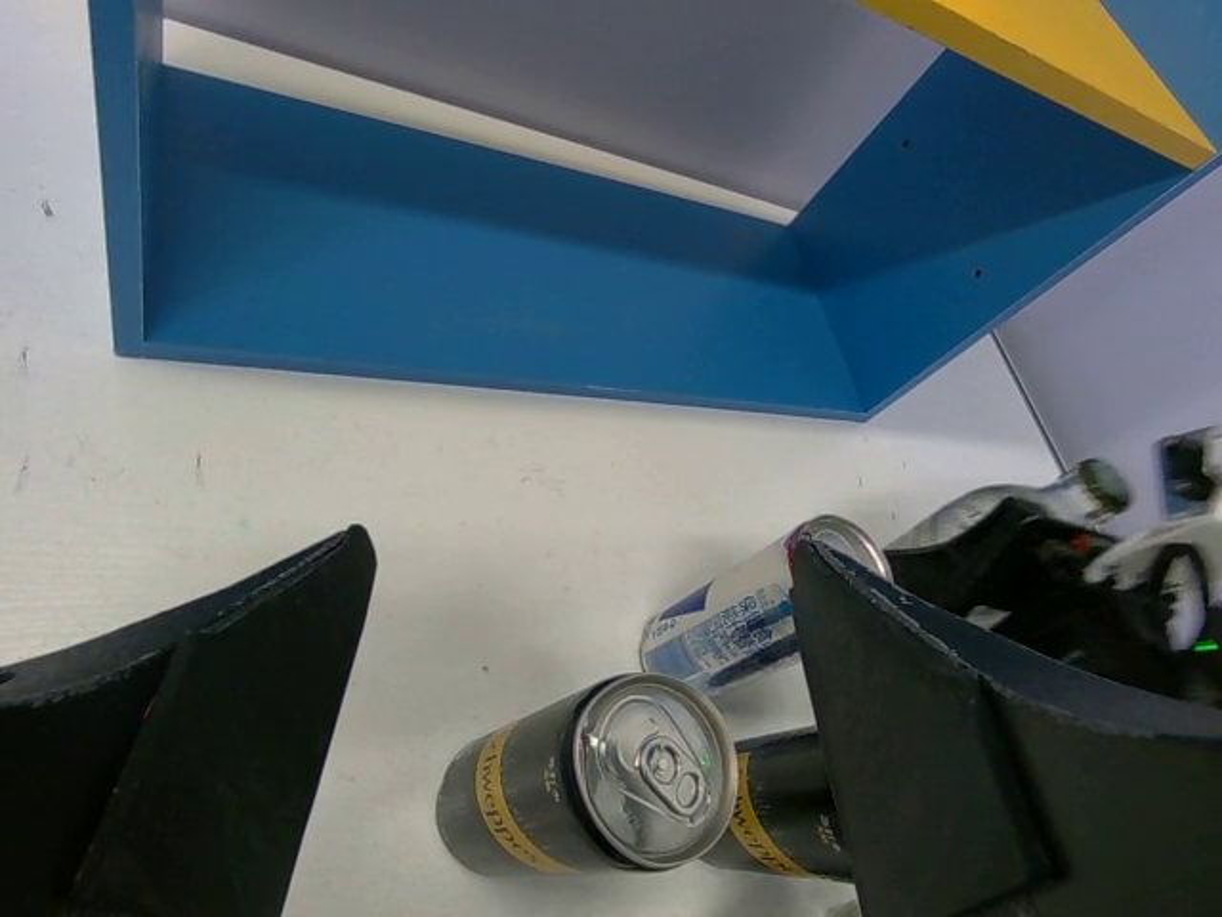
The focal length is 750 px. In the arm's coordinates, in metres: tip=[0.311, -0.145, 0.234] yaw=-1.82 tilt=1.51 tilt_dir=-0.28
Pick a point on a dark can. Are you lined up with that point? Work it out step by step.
Dark can: at (617, 778)
Going straight down, the gripper lands at: (344, 773)
Error right in the image ~ 0.051 m
Error up in the image ~ -0.022 m
Image right, in the arm's axes = (cos(yaw), sin(yaw)) = (cos(-1.82), sin(-1.82)) = (-0.247, -0.969)
Image up, in the arm's axes = (-sin(yaw), cos(yaw)) = (0.969, -0.247)
Move = error right * image right + error up * image up = 0.051 * (-0.247, -0.969) + (-0.022) * (0.969, -0.247) = (-0.034, -0.044) m
Target = tip + move = (0.311, -0.145) + (-0.034, -0.044) = (0.277, -0.189) m
Length of the move = sqrt((-0.034)**2 + (-0.044)**2) = 0.056 m
Lined up (within 0.02 m)? 0.056 >= 0.02, so no
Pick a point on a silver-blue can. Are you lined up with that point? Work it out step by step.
Silver-blue can: at (722, 635)
Going straight down, the gripper lands at: (344, 773)
Error right in the image ~ 0.145 m
Error up in the image ~ 0.065 m
Image right, in the arm's axes = (cos(yaw), sin(yaw)) = (cos(-1.82), sin(-1.82)) = (-0.247, -0.969)
Image up, in the arm's axes = (-sin(yaw), cos(yaw)) = (0.969, -0.247)
Move = error right * image right + error up * image up = 0.145 * (-0.247, -0.969) + 0.065 * (0.969, -0.247) = (0.027, -0.157) m
Target = tip + move = (0.311, -0.145) + (0.027, -0.157) = (0.338, -0.302) m
Length of the move = sqrt(0.027**2 + (-0.157)**2) = 0.159 m
Lined up (within 0.02 m)? 0.159 >= 0.02, so no
